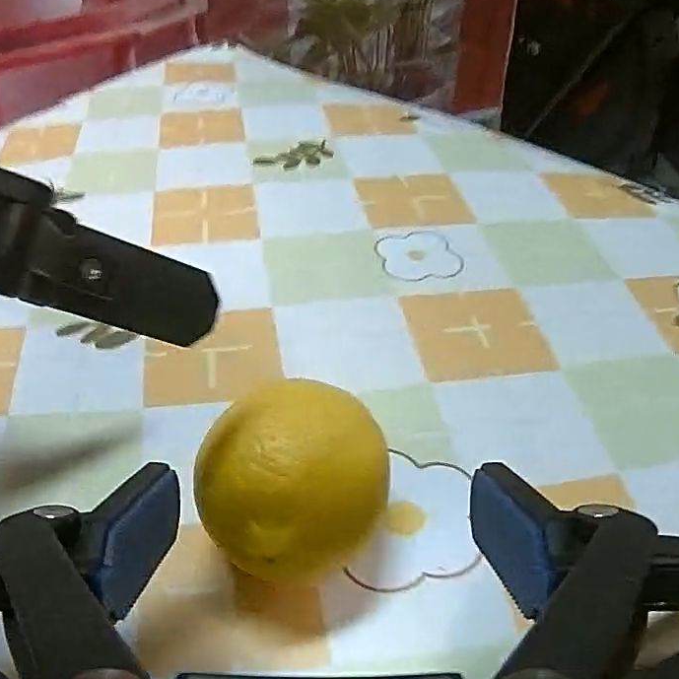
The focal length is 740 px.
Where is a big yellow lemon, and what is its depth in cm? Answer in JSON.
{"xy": [289, 466], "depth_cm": 18.3}
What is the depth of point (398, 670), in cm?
18.6
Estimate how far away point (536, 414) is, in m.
0.263
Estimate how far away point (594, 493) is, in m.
0.232
